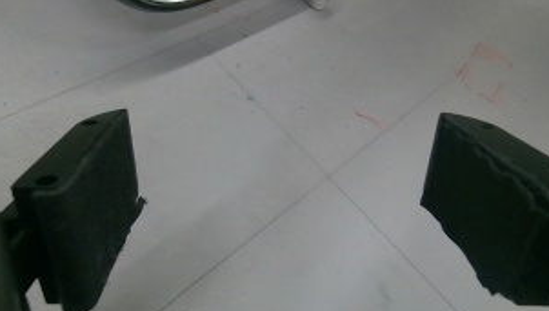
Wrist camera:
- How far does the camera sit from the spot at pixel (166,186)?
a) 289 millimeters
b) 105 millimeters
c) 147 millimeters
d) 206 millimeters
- c)
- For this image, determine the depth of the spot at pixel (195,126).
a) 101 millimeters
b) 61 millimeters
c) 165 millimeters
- c)
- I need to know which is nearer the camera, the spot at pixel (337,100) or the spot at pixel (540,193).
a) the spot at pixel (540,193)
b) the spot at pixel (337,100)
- a)
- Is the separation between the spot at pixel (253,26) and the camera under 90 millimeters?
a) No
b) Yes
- a)
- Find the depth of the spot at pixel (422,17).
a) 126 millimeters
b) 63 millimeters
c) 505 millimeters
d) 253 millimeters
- d)
